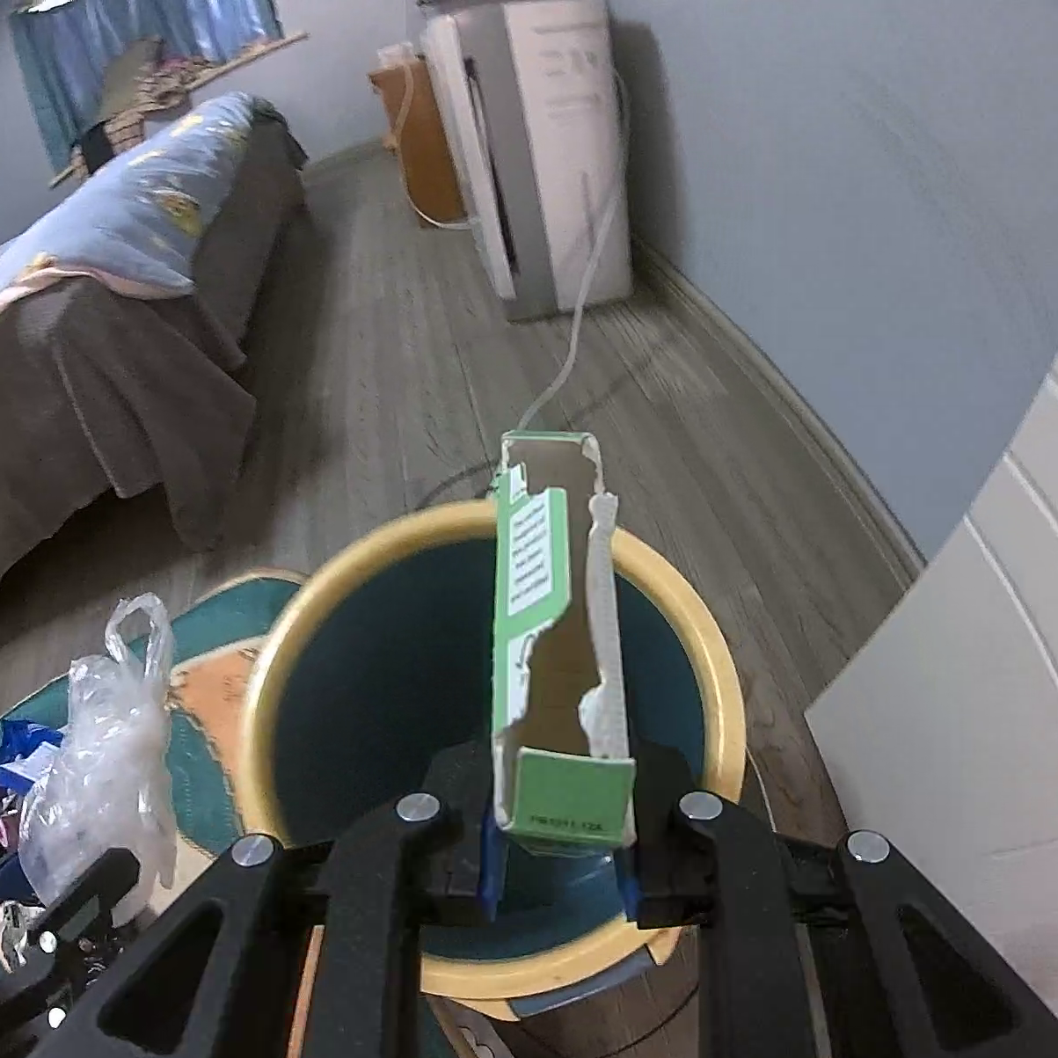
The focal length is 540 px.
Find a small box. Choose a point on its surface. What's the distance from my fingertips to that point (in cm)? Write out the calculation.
Where the fingertips would meet: pixel (563, 725), depth ≈ 12.9 cm
Small box: pixel (564, 768), depth ≈ 7.7 cm
Ahead = object depth - fingertip depth = 7.7 - 12.9 = -5.2 cm
Right of the fingertips ≈ 0.0 cm
Down from the fingertips ≈ -0.8 cm
Total distance = sqrt(ahead^2 + right^2 + down^2) = sqrt((-5.2)^2 + 0.0^2 + (-0.8)^2) = 5.3 cm
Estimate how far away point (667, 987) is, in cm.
36.7
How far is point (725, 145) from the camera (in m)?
0.489
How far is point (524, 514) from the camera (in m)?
0.101
